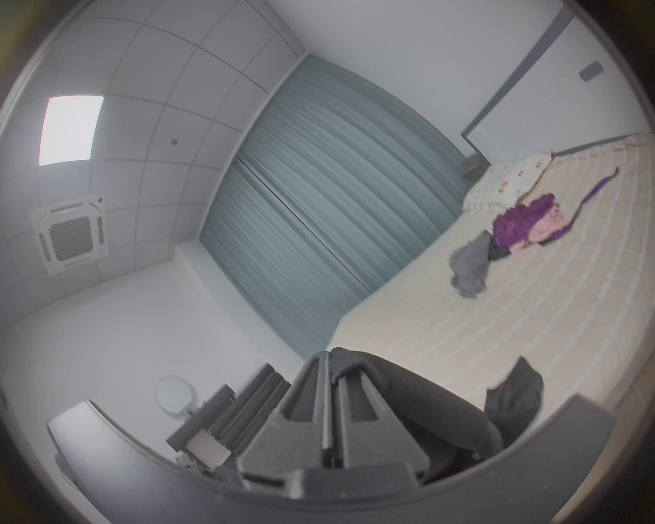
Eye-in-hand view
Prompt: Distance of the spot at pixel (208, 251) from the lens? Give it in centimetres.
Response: approximately 275.1 cm

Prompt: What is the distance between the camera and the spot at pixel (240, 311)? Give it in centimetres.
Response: approximately 250.0 cm

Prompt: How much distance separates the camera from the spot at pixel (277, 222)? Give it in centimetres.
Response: approximately 211.7 cm

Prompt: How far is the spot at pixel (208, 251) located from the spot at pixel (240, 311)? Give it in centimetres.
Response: approximately 123.6 cm

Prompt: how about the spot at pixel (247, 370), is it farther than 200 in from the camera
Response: no

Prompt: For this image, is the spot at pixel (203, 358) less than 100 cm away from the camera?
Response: no

